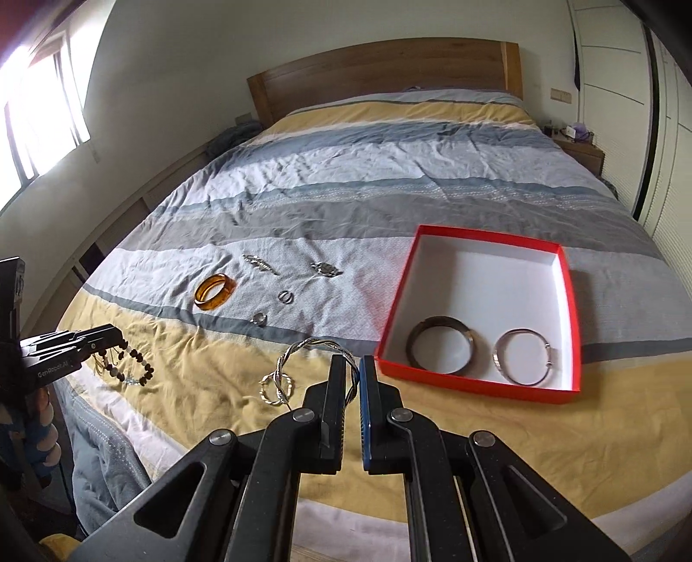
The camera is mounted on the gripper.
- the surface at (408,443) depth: 7 cm.
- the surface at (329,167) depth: 73 cm.
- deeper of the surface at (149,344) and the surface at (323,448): The surface at (149,344).
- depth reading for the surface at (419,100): 110 cm.
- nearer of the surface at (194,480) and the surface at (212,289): The surface at (194,480).
